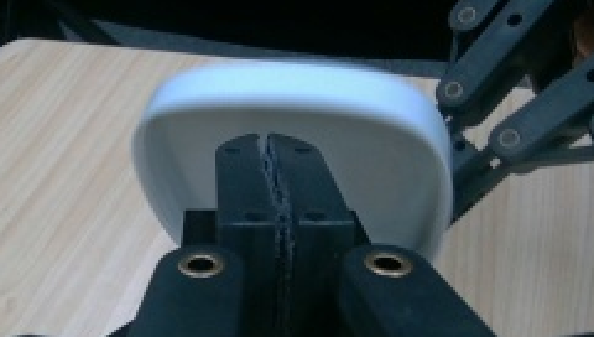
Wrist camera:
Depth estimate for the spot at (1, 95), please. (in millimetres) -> ~417 mm
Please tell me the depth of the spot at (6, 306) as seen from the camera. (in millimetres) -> ~283 mm
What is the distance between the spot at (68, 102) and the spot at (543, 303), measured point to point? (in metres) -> ~0.343 m
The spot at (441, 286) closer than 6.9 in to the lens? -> yes
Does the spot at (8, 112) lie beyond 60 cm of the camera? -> no
